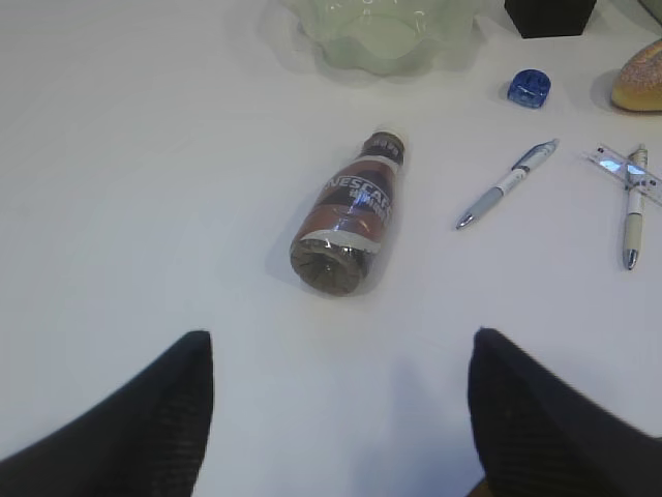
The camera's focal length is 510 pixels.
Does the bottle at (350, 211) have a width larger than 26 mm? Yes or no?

Yes

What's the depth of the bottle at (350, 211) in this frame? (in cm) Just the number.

34.8

